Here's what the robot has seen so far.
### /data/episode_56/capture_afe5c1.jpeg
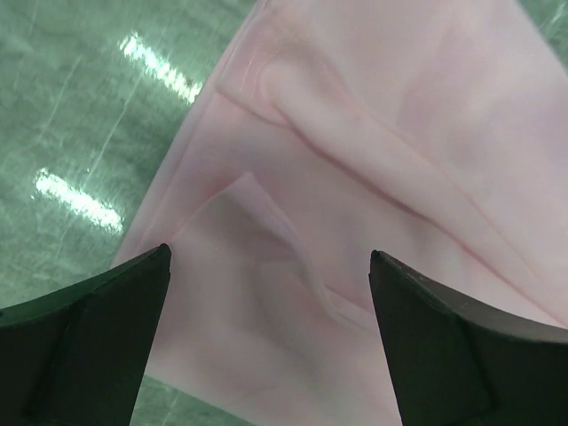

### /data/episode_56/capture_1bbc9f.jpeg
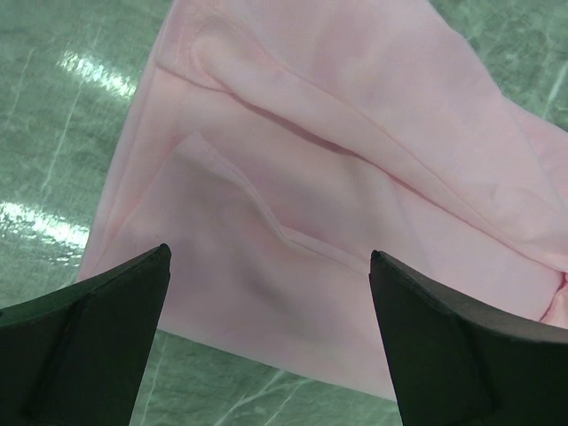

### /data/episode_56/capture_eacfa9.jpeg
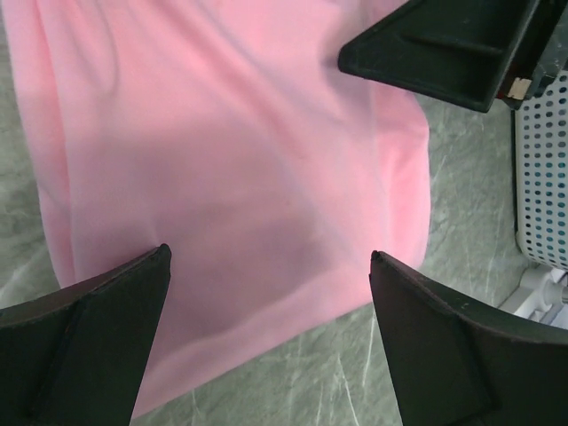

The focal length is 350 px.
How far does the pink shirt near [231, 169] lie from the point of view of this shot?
Roughly 17.7cm from the viewpoint.
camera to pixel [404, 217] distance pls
Estimated at 25.9cm.
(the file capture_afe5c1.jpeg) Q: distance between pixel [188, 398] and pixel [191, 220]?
Around 9.6cm, point to point.
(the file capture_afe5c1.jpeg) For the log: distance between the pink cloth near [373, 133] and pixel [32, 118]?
Straight line: 14.7cm.
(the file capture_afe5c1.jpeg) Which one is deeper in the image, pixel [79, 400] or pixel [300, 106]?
pixel [300, 106]
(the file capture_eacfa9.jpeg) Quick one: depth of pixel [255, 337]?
19.6cm or so.
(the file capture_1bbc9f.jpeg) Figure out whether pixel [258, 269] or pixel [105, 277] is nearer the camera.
It's pixel [105, 277].
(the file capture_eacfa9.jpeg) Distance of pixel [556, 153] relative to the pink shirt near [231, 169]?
Straight line: 38.9cm.
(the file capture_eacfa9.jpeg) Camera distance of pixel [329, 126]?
Approximately 21.3cm.
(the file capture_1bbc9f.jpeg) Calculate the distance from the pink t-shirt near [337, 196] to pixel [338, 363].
Around 11.9cm, point to point.
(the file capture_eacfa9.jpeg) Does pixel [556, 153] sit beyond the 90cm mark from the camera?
no
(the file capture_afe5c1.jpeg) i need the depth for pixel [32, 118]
13.8cm, roughly.
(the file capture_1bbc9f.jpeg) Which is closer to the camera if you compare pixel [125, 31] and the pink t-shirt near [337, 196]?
It's pixel [125, 31].
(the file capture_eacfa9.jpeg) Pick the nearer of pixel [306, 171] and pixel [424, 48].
Pixel [424, 48] is nearer.
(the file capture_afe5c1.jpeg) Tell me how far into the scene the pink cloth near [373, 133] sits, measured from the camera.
16.8cm or so.
